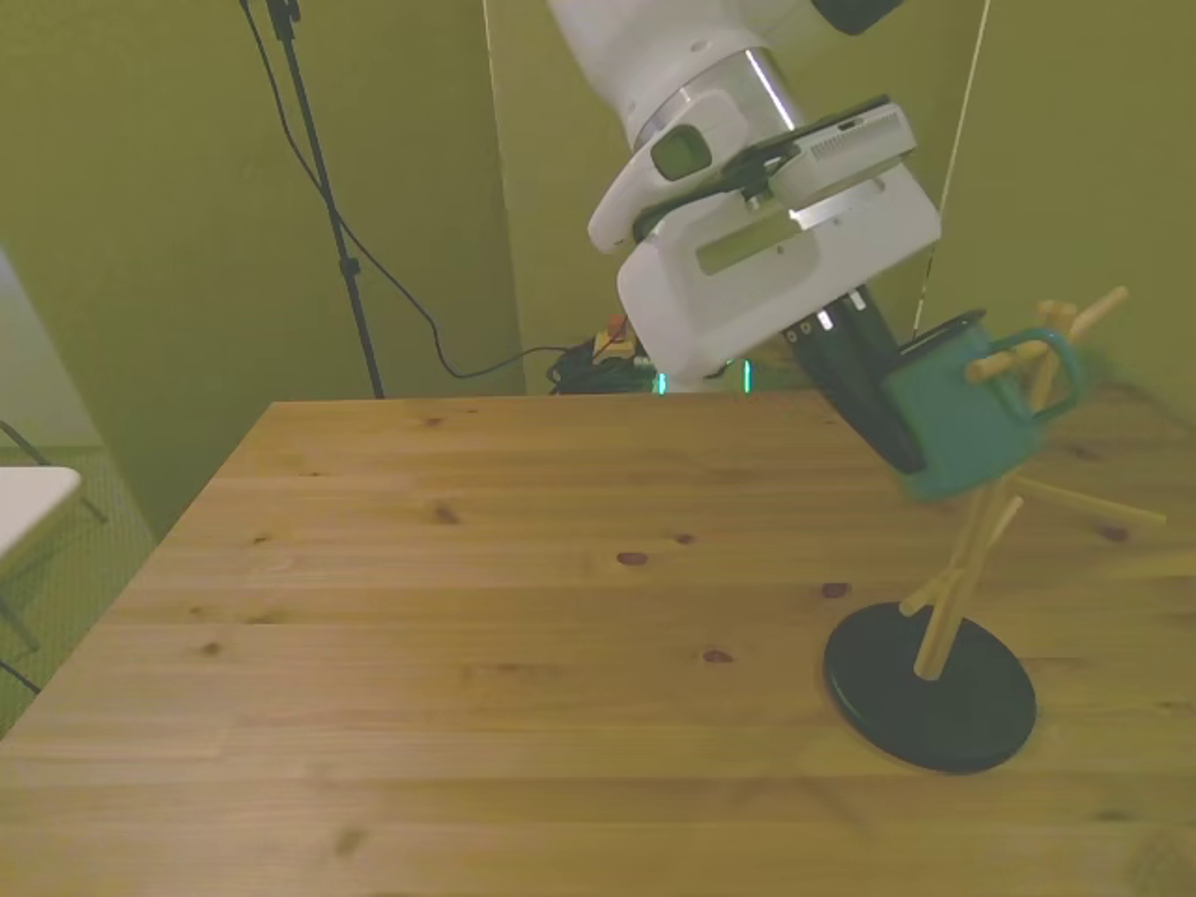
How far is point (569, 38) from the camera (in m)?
0.394
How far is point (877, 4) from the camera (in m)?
0.405
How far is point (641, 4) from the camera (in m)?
0.357
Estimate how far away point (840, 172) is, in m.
0.401
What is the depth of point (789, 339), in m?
0.384
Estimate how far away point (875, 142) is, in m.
0.413
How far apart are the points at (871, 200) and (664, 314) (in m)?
0.153
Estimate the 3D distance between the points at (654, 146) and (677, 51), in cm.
5.9
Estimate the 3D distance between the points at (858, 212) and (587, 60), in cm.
16.5
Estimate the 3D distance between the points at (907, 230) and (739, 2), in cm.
15.9
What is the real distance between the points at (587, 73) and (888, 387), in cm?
23.3
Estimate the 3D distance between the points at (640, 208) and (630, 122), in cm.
7.0
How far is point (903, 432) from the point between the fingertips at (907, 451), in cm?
1.7
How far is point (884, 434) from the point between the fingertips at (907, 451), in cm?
1.9
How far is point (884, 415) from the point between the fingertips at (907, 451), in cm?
2.9
